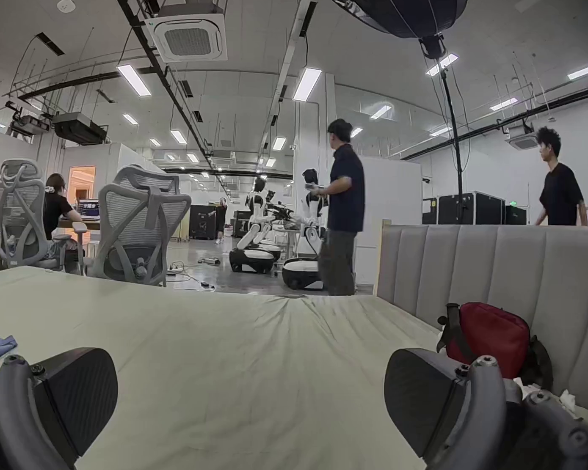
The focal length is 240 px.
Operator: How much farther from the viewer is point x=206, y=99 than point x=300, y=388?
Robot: ~5.74m.
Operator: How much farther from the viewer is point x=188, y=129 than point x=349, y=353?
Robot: ~5.92m.
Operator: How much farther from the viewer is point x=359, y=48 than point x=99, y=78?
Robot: ~1.38m.
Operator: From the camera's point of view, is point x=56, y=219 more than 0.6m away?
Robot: Yes.
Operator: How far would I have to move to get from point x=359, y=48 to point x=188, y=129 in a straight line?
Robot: ~5.38m.
